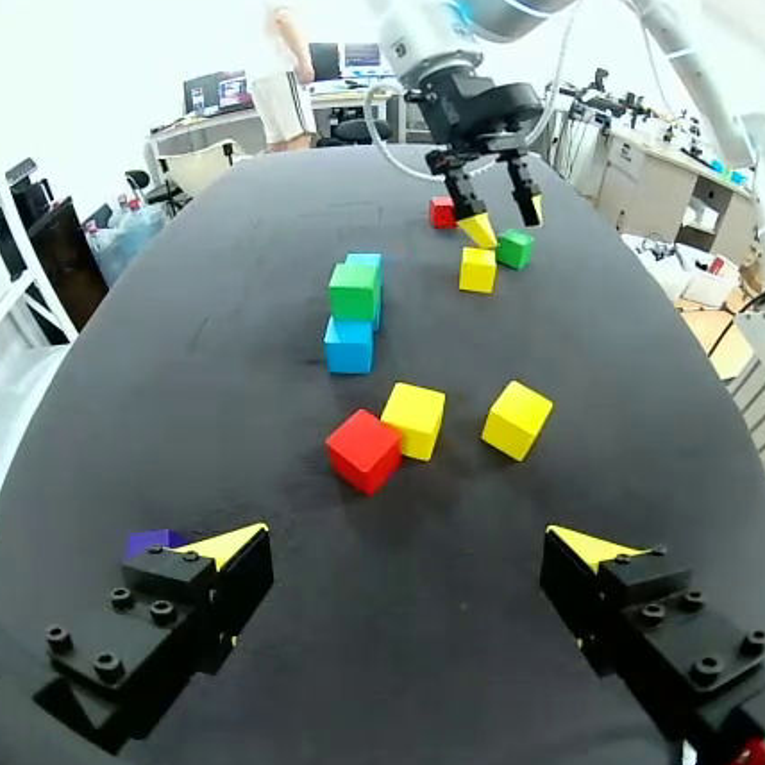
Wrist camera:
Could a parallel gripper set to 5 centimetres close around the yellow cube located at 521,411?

Yes

